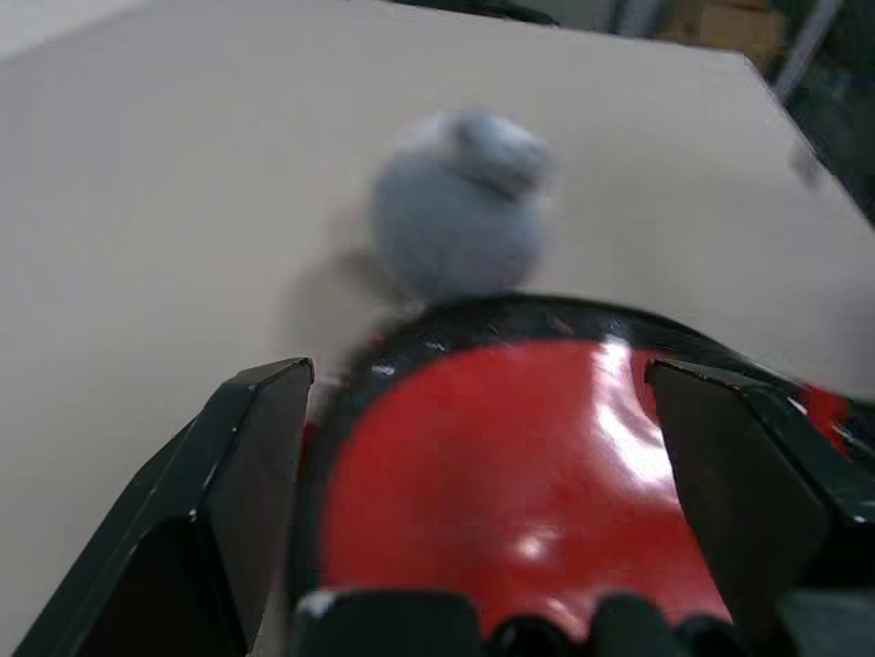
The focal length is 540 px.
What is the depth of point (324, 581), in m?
0.137
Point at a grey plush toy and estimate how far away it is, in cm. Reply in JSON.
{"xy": [457, 222], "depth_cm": 19.8}
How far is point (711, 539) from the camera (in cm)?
8.0
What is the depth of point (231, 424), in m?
0.070
